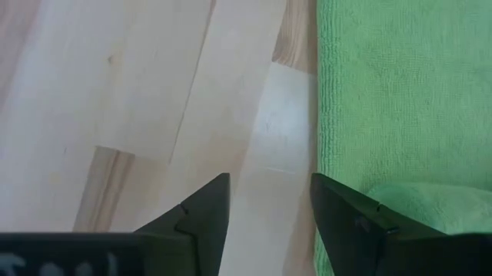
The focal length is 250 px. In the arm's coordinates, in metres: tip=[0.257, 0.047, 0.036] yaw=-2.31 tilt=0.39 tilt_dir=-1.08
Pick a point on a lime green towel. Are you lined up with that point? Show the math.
Lime green towel: at (405, 70)
Going straight down, the gripper lands at: (252, 169)
Error right in the picture ≈ 0.109 m
Error up in the picture ≈ 0.069 m
Picture right, in the arm's axes = (cos(yaw), sin(yaw)) = (cos(-2.31), sin(-2.31)) = (-0.674, -0.739)
Picture up, in the arm's axes = (-sin(yaw), cos(yaw)) = (0.739, -0.674)
Move = error right * picture right + error up * picture up = 0.109 * (-0.674, -0.739) + 0.069 * (0.739, -0.674) = (-0.022, -0.127) m
New position = tip + move = (0.257, 0.047) + (-0.022, -0.127) = (0.235, -0.080) m
Length of the move = sqrt((-0.022)^2 + (-0.127)^2) = 0.129 m
Lined up (within 0.02 m)? 0.129 >= 0.02, so no
